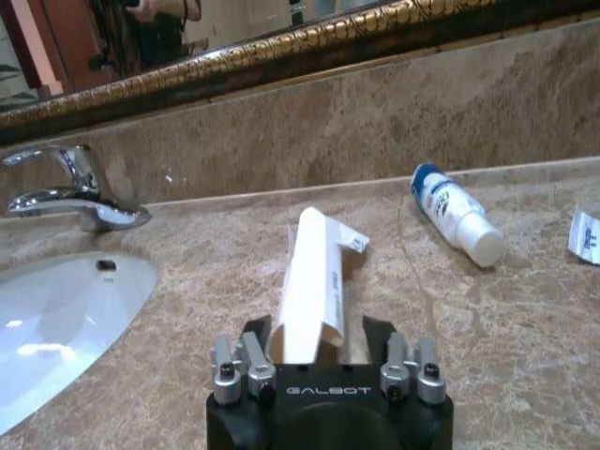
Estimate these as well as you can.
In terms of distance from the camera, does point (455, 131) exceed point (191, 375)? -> Yes
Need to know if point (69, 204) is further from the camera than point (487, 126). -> Yes
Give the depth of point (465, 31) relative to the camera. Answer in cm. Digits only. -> 37.4
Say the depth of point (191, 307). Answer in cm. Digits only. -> 30.9
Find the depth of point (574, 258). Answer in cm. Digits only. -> 25.1
